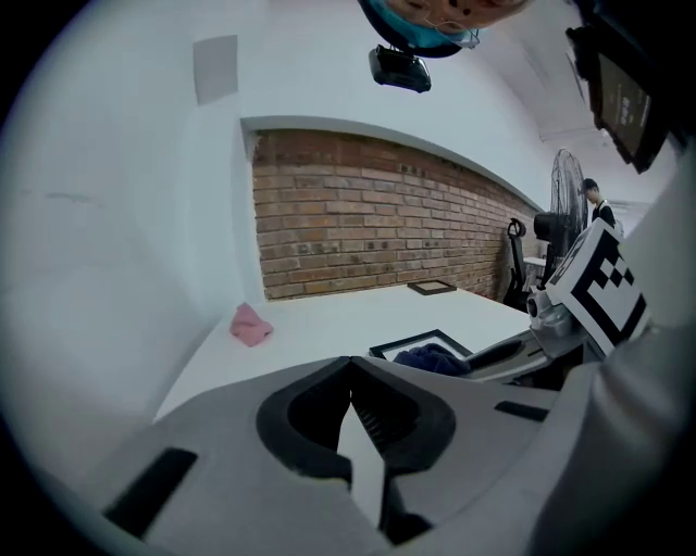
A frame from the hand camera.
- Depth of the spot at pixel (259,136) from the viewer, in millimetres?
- about 519 mm
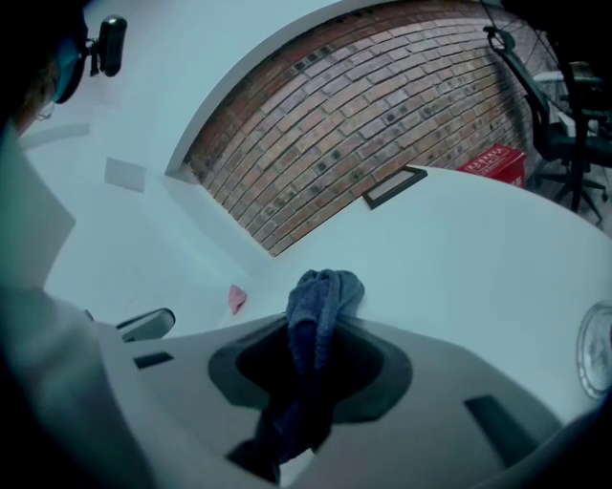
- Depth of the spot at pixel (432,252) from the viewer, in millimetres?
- about 139 mm
